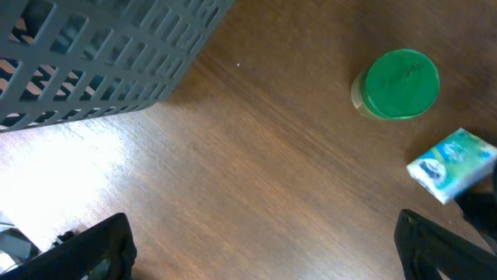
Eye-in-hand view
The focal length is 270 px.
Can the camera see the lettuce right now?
No
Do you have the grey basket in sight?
Yes
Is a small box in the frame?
Yes
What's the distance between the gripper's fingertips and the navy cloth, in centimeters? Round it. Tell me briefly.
There isn't a navy cloth in this view.
